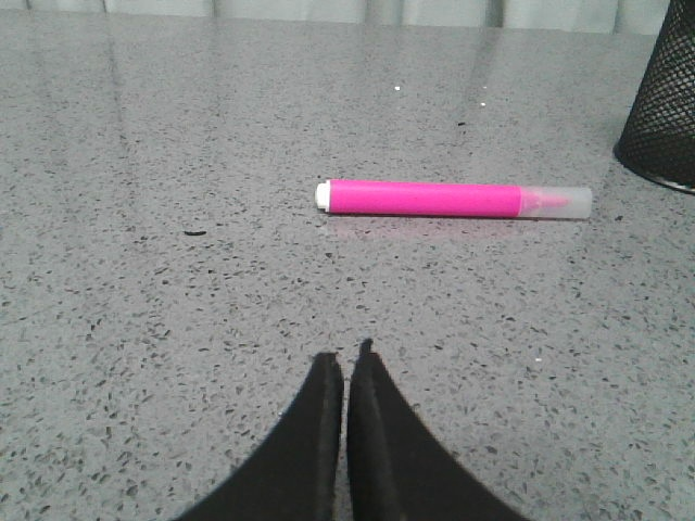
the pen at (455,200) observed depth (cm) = 25.3
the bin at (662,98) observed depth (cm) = 30.0
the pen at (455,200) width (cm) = 1.5
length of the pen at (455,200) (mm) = 134
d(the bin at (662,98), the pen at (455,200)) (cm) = 14.5
